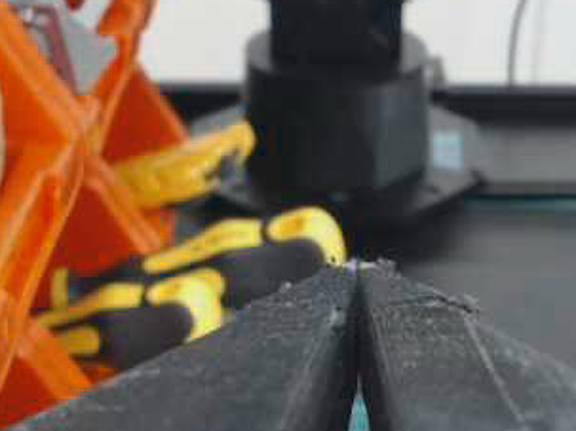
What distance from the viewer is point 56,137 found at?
1.141 feet

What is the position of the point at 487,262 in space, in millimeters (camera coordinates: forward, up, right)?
(746, -30, 124)

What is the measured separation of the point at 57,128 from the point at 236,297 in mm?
101

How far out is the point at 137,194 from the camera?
0.550 meters

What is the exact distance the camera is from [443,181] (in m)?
0.833

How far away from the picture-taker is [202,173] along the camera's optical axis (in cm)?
54.5

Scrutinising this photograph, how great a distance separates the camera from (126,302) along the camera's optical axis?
410 millimetres

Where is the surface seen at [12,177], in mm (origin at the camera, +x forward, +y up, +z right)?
(329, 10, -73)

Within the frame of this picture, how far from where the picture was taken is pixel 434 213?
809mm

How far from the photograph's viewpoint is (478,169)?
2.801 feet

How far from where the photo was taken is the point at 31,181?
0.326m

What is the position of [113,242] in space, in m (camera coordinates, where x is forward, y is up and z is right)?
(0.497, -0.011, -0.071)

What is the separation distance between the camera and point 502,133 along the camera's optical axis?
954 millimetres
